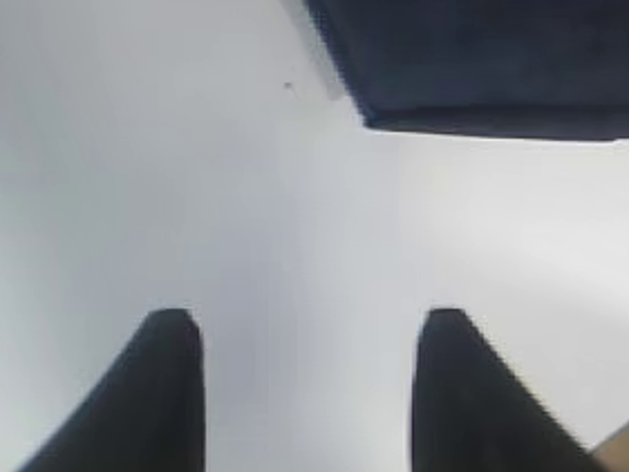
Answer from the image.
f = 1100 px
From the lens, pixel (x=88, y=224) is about 0.34 meters away.
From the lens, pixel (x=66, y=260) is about 0.34 meters away.
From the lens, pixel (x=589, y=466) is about 0.09 meters away.
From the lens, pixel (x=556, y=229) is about 0.47 meters away.
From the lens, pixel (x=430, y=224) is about 0.43 meters away.
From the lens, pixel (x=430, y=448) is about 0.11 meters away.
